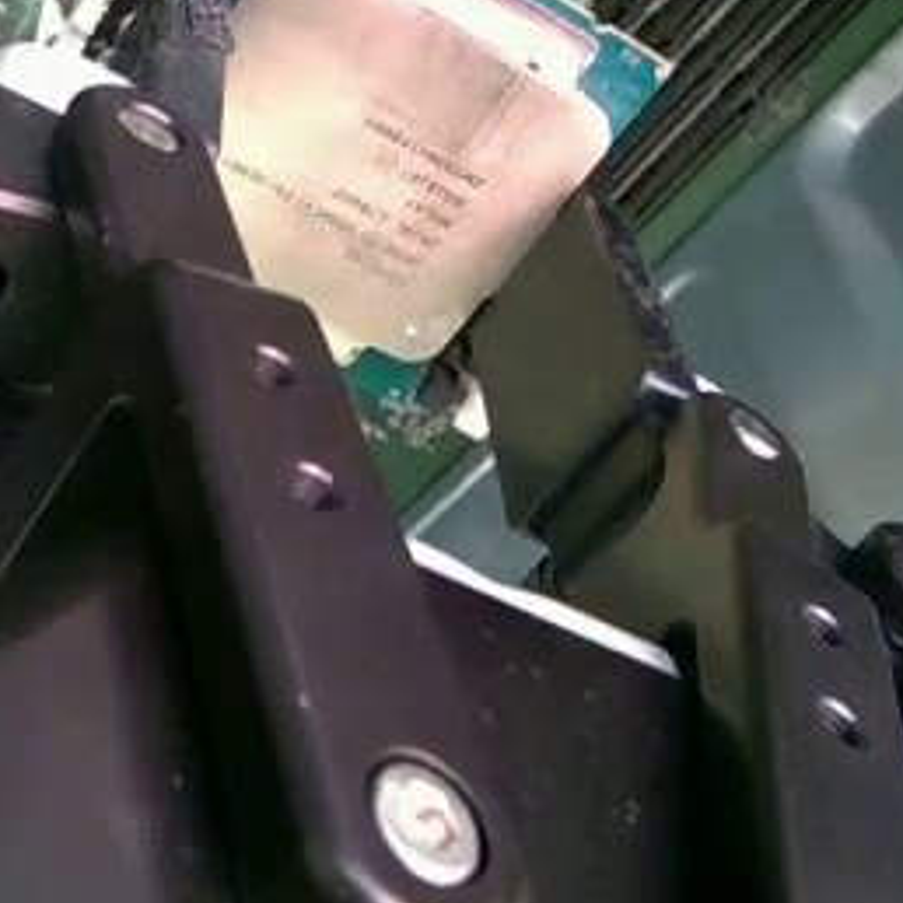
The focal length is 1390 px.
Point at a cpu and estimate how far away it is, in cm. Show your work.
Location: (400, 138)
Edge pixels: (236, 33), (540, 226)
Span in pixels = √((540 - 236)² + (226 - 33)²) = 360 px
True span ≈ 4.1 cm
Depth = focal length · true span / span in pixels = 1390 · 4.1 / 360 = 15.8 cm
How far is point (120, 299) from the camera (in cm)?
9.6
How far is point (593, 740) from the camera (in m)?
0.085
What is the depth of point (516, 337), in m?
0.156
